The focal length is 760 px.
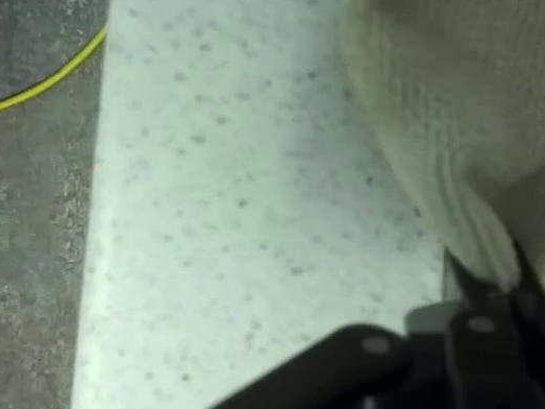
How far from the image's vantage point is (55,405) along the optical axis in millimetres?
1090

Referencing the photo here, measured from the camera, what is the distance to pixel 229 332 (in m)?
0.178

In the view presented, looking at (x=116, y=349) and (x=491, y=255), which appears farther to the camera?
(x=116, y=349)

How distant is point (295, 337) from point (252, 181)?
0.132 feet

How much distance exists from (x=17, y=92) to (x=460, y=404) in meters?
0.939

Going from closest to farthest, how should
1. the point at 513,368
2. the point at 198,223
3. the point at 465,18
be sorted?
the point at 513,368, the point at 465,18, the point at 198,223

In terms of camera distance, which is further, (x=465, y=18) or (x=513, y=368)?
(x=465, y=18)

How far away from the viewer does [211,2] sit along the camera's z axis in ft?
0.486

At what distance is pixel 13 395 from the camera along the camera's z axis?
109.0cm

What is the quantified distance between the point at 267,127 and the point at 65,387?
0.995 meters

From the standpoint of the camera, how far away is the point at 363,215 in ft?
0.545

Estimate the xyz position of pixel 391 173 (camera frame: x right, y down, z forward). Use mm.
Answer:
(26, -7, 162)

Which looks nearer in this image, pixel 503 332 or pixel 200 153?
pixel 503 332

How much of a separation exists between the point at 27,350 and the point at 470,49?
1012 mm

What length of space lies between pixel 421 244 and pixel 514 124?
3.6 cm

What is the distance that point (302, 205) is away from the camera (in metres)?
0.165

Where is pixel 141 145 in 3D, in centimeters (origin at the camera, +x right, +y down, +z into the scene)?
(-2.7, -1.2, 16.0)

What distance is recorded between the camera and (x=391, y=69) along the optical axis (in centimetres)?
14.5

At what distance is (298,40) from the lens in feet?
0.496

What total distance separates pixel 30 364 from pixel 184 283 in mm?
970

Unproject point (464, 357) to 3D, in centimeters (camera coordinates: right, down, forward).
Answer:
(2.9, 2.3, 11.4)

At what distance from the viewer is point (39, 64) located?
3.115 ft

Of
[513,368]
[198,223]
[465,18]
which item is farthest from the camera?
[198,223]
